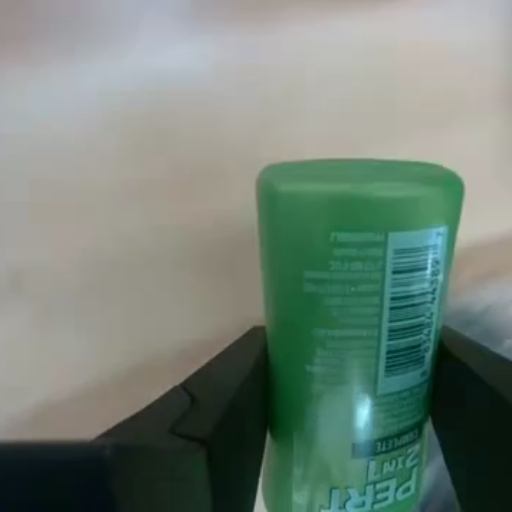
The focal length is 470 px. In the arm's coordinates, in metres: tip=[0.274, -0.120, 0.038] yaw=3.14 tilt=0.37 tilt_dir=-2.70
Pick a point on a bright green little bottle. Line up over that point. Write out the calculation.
Bright green little bottle: at (357, 311)
Spot straight below the gripper: (351, 339)
Gap right in the picture ≈ -0.011 m
Gap up in the picture ≈ 0.016 m
Picture right, in the arm's axes = (cos(yaw), sin(yaw)) = (cos(3.14), sin(3.14)) = (-1.000, 0.002)
Picture up, in the arm's axes = (-sin(yaw), cos(yaw)) = (-0.002, -1.000)
Move = gap right * picture right + gap up * picture up = -0.011 * (-1.000, 0.002) + 0.016 * (-0.002, -1.000) = (0.011, -0.016) m
Target = tip + move = (0.274, -0.120) + (0.011, -0.016) = (0.285, -0.136) m
Distance to move = sqrt(0.011^2 + (-0.016)^2) = 0.019 m
Lined up before the move (within 0.02 m)? 0.019 < 0.02, so yes
